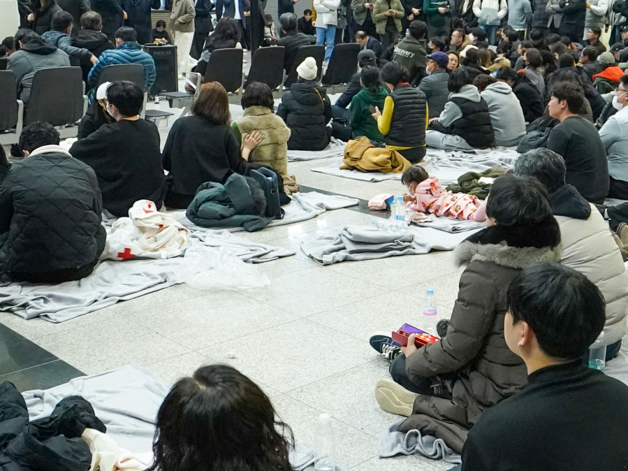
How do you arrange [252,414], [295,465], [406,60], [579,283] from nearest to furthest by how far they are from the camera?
[252,414] → [579,283] → [295,465] → [406,60]

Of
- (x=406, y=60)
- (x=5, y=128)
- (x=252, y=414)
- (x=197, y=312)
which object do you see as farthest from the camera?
(x=406, y=60)

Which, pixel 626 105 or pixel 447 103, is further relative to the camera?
pixel 447 103

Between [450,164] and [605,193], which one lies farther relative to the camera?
[450,164]

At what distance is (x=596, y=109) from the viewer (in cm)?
935

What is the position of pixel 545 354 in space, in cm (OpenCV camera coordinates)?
(55, 28, 211)

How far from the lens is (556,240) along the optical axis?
3418mm

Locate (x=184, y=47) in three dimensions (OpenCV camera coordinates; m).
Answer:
(-2.16, -3.16, 15.62)

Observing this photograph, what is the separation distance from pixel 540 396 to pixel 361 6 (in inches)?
615

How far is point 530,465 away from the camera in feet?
6.46

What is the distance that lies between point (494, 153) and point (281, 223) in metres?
3.47

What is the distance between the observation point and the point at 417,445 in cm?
347

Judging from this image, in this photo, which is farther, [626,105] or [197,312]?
[626,105]

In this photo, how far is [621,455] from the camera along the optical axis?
6.42 ft

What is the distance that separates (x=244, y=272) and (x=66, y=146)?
3766mm

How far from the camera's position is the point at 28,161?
523cm

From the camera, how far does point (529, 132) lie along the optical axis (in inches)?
334

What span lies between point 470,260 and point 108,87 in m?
3.68

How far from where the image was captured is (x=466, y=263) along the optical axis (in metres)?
3.54

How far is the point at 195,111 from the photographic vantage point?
6843mm

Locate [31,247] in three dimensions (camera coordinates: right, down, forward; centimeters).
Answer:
(-160, 7, 529)

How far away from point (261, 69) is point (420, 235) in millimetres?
5951

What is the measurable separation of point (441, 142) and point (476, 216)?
295 cm
